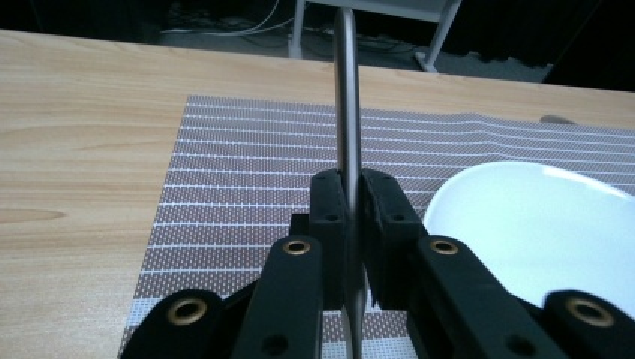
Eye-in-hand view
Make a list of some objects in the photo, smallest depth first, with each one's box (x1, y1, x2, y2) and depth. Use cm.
- striped woven placemat: [123, 96, 635, 359], 19.5 cm
- white plate: [424, 162, 635, 317], 19.6 cm

